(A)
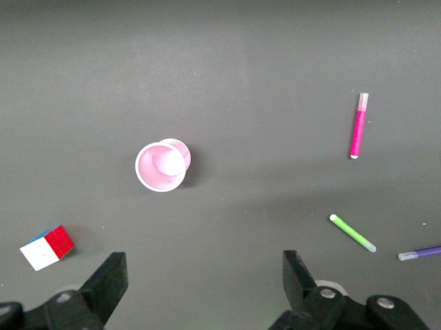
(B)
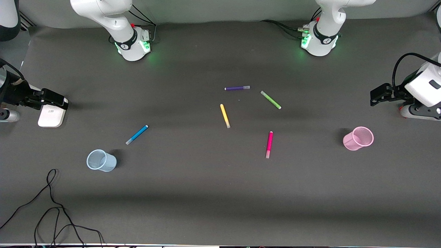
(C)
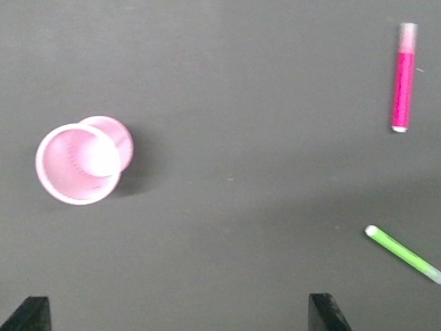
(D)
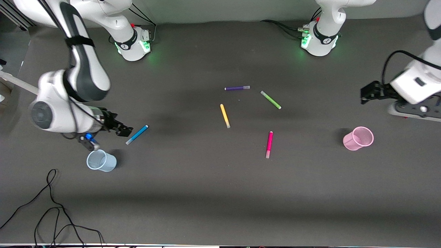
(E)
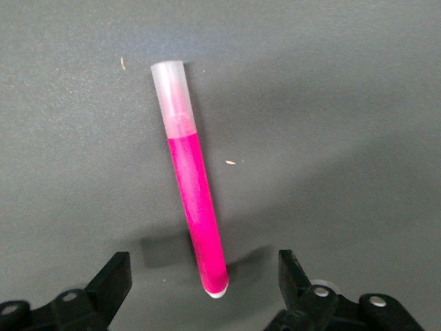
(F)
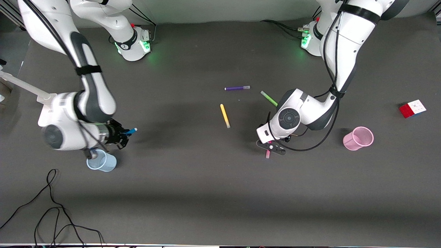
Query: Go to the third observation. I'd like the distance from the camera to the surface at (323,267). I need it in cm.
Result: 61.3
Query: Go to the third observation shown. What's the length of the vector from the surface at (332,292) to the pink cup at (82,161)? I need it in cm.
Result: 38.6
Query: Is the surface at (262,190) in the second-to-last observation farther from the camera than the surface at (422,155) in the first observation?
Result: no
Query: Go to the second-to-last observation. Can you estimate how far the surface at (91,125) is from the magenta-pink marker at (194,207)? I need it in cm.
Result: 7.1
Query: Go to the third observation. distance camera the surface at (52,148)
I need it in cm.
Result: 49.7
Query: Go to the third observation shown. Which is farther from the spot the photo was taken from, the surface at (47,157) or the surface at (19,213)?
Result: surface at (19,213)
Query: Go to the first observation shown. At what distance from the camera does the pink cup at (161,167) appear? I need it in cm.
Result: 56.0
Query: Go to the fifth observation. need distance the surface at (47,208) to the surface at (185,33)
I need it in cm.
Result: 12.5
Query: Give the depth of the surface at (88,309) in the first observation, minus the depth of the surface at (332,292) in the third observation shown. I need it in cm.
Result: -52.8
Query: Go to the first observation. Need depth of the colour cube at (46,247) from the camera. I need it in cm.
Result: 55.0
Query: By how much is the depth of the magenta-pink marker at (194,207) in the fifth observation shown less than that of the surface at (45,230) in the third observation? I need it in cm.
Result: 44.8
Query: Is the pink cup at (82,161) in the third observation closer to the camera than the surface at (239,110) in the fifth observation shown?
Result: no
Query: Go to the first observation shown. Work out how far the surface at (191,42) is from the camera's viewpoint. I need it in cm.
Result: 52.0
